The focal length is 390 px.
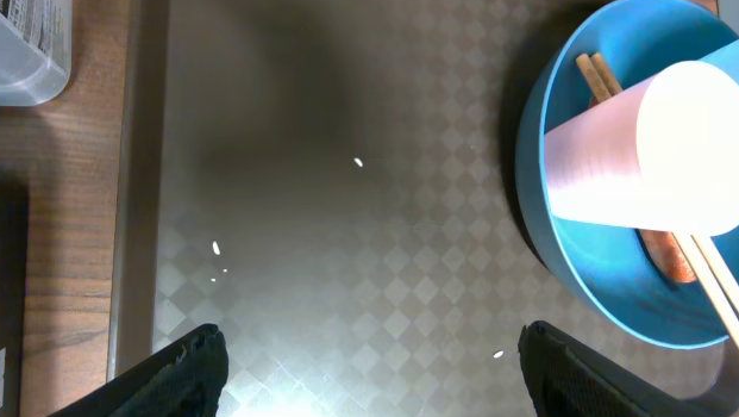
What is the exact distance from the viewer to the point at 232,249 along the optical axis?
19.1cm

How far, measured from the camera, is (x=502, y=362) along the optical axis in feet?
0.753

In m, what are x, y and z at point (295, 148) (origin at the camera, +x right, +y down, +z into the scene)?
(-0.039, -0.032, 0.203)

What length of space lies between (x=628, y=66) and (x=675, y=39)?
0.027 metres

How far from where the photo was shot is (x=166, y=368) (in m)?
0.075

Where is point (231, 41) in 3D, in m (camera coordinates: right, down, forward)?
(-0.071, -0.086, 0.198)

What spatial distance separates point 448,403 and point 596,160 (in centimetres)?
15.1

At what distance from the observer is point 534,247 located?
241 mm

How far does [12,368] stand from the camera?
0.159 metres

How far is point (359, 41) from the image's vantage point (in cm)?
21.8

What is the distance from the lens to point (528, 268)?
23.9 centimetres

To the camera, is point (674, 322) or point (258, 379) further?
point (674, 322)

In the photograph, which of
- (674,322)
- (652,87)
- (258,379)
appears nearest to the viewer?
(652,87)

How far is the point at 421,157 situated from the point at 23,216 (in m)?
0.193

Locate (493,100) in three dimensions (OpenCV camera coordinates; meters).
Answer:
(0.077, -0.067, 0.240)

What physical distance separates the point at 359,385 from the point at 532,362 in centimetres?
13.4

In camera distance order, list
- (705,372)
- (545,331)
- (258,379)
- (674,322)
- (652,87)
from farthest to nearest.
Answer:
(705,372), (674,322), (258,379), (652,87), (545,331)

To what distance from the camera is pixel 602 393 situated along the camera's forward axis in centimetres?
6.5

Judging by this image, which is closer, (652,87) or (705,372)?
(652,87)

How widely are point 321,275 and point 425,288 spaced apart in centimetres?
6.0

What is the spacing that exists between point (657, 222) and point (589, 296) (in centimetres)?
4.7

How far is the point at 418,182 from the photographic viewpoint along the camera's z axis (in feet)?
0.728

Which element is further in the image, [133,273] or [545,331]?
[133,273]
